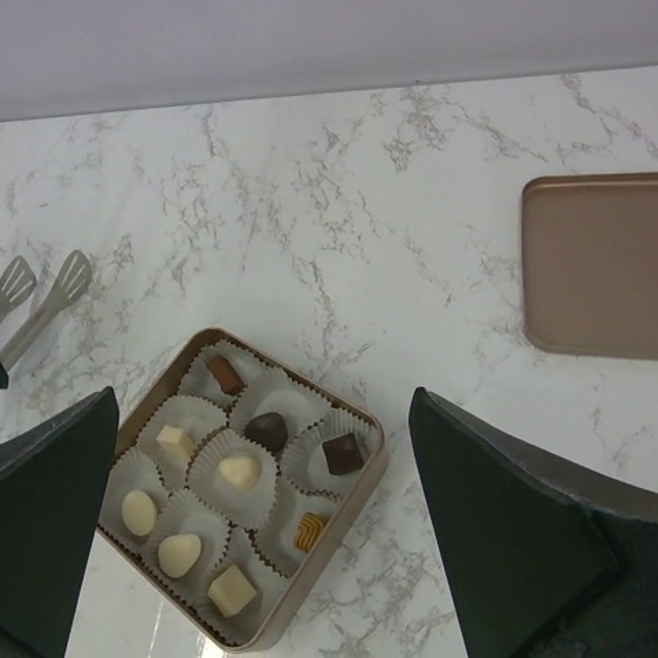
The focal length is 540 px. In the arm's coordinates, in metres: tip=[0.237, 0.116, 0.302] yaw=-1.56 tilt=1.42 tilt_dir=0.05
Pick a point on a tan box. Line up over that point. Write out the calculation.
Tan box: at (339, 527)
Going straight down, the gripper lands at: (365, 559)
Offset right in the image: about -0.014 m
Offset up in the image: about 0.018 m
Image right, in the arm's axes = (cos(yaw), sin(yaw)) = (cos(-1.56), sin(-1.56)) = (0.011, -1.000)
Image up, in the arm's axes = (-sin(yaw), cos(yaw)) = (1.000, 0.011)
Move = offset right * image right + offset up * image up = -0.014 * (0.011, -1.000) + 0.018 * (1.000, 0.011) = (0.018, 0.014) m
New position = tip + move = (0.237, 0.116) + (0.018, 0.014) = (0.255, 0.130) m
Length of the move = sqrt(0.018^2 + 0.014^2) = 0.023 m
Lined up to begin with (within 0.02 m)? 0.023 >= 0.02, so no
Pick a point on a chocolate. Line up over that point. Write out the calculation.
Chocolate: at (344, 458)
Going straight down, the gripper lands at: (365, 559)
Offset right in the image: about -0.007 m
Offset up in the image: about 0.071 m
Image right, in the arm's axes = (cos(yaw), sin(yaw)) = (cos(-1.56), sin(-1.56)) = (0.011, -1.000)
Image up, in the arm's axes = (-sin(yaw), cos(yaw)) = (1.000, 0.011)
Move = offset right * image right + offset up * image up = -0.007 * (0.011, -1.000) + 0.071 * (1.000, 0.011) = (0.071, 0.008) m
New position = tip + move = (0.237, 0.116) + (0.071, 0.008) = (0.308, 0.124) m
Length of the move = sqrt(0.071^2 + 0.008^2) = 0.071 m
Lined up to begin with (within 0.02 m)? 0.071 >= 0.02, so no
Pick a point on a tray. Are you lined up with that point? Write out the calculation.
Tray: at (616, 263)
Going straight down, the gripper lands at: (365, 559)
Offset right in the image: about 0.237 m
Offset up in the image: about 0.224 m
Image right, in the arm's axes = (cos(yaw), sin(yaw)) = (cos(-1.56), sin(-1.56)) = (0.011, -1.000)
Image up, in the arm's axes = (-sin(yaw), cos(yaw)) = (1.000, 0.011)
Move = offset right * image right + offset up * image up = 0.237 * (0.011, -1.000) + 0.224 * (1.000, 0.011) = (0.227, -0.235) m
New position = tip + move = (0.237, 0.116) + (0.227, -0.235) = (0.464, -0.119) m
Length of the move = sqrt(0.227^2 + (-0.235)^2) = 0.327 m
Lined up (within 0.02 m)? 0.327 >= 0.02, so no
